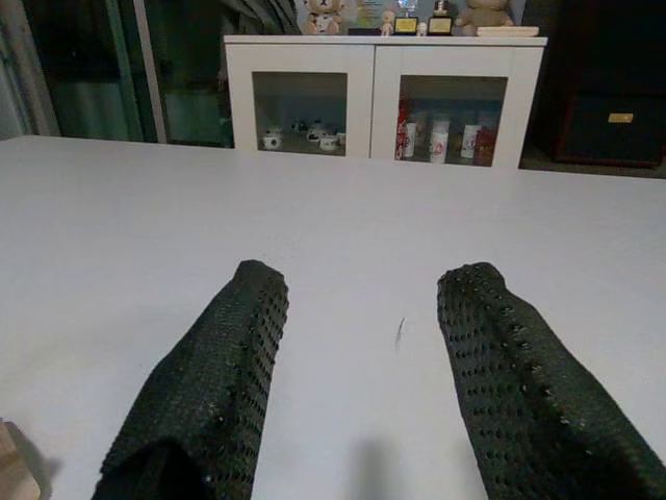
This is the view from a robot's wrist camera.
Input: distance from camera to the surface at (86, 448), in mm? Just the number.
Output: 171
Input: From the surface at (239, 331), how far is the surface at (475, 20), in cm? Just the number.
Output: 110.9
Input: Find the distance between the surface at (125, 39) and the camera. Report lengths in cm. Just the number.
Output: 125.4
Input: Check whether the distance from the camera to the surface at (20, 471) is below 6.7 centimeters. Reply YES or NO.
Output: NO.
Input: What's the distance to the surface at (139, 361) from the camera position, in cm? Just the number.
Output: 21.8
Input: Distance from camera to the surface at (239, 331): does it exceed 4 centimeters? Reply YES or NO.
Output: YES.
